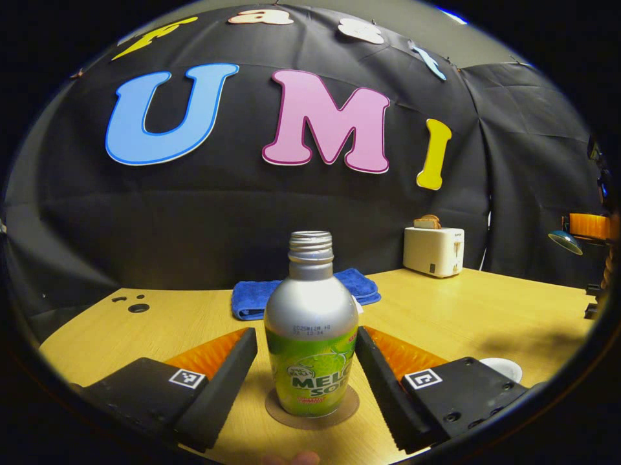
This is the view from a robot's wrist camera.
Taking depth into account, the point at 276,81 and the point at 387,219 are 529 mm apart.
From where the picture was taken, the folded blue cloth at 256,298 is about 375 mm away.
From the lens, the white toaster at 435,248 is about 571 mm away.
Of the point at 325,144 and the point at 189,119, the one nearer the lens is the point at 189,119.
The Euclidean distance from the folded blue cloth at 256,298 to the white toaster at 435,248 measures 537 mm.
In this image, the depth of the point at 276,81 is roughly 349 mm.
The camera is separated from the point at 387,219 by 603 mm.
